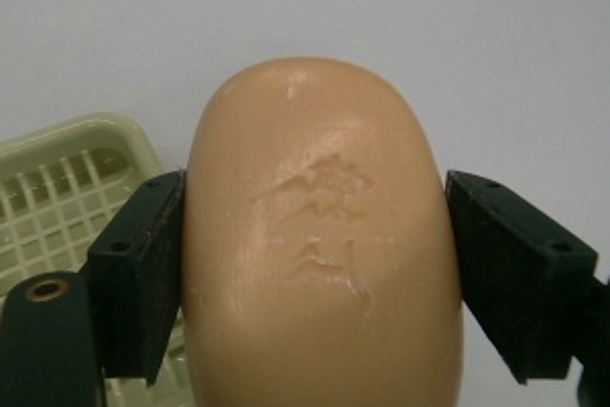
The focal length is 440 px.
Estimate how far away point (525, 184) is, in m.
0.217
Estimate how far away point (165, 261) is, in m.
0.078
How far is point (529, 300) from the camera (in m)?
0.069
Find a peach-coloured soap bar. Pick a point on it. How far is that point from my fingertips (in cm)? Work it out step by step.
Where the fingertips would meet: at (310, 202), depth ~ 11.2 cm
Peach-coloured soap bar: at (322, 306), depth ~ 7.4 cm
Forward = object depth - fingertip depth = 7.4 - 11.2 = -3.8 cm
Right of the fingertips ~ -0.2 cm
Down from the fingertips ~ 1.5 cm
Distance = sqrt(forward**2 + right**2 + down**2) = sqrt((-3.8)**2 + (-0.2)**2 + 1.5**2) = 4.1 cm
